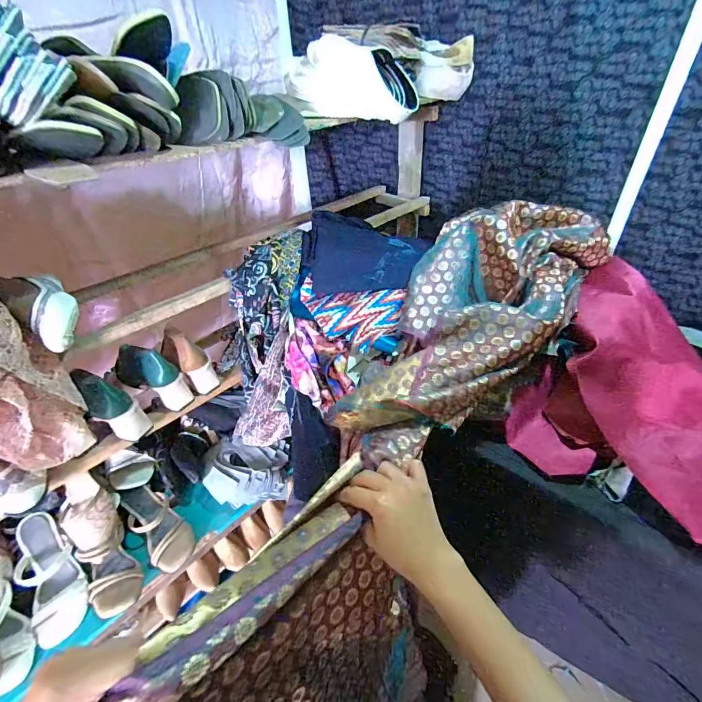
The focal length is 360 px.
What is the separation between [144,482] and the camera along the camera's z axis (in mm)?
780

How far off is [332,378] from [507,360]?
0.275 m

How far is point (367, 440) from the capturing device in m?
0.462

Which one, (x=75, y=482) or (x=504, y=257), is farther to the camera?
(x=75, y=482)

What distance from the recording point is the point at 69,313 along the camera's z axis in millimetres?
509

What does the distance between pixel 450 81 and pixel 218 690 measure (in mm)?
1082

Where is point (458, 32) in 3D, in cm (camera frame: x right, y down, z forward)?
(25.5, -75.8, 85.7)

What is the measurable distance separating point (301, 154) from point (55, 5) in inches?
25.62

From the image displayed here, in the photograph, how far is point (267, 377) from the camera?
2.131ft

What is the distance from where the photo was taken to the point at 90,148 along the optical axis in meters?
0.475

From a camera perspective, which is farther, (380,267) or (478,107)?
(478,107)

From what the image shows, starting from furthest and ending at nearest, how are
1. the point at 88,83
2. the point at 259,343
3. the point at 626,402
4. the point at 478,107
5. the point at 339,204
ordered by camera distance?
the point at 339,204, the point at 478,107, the point at 259,343, the point at 626,402, the point at 88,83

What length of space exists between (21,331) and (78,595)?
50.4cm

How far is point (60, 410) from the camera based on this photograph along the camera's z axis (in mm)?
533

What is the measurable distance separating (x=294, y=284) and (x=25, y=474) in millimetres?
527

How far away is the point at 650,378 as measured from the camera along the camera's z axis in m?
0.528

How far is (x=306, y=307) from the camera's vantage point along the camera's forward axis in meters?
0.666

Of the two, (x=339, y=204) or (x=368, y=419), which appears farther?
(x=339, y=204)

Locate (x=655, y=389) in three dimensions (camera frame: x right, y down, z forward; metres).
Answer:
(0.443, 0.056, 0.523)

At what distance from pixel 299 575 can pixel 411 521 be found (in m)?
0.123

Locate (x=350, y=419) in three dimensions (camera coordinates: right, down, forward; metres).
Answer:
(-0.001, 0.089, 0.471)

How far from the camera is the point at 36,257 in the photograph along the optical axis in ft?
2.527

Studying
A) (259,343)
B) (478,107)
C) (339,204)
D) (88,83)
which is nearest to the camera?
(88,83)
